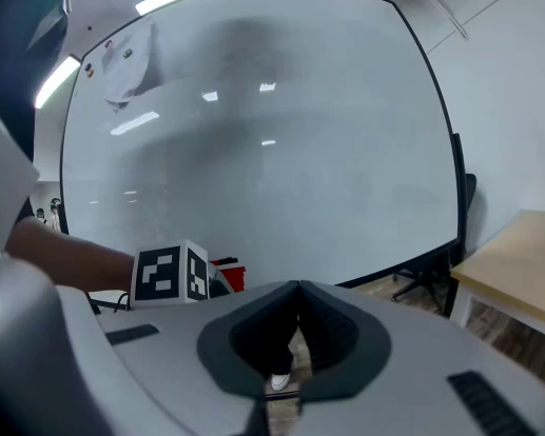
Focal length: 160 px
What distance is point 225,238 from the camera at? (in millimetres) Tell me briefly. Looks like 297 millimeters.
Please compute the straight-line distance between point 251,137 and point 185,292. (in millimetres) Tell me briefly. Roughly 253 millimeters.
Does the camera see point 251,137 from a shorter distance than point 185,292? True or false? false
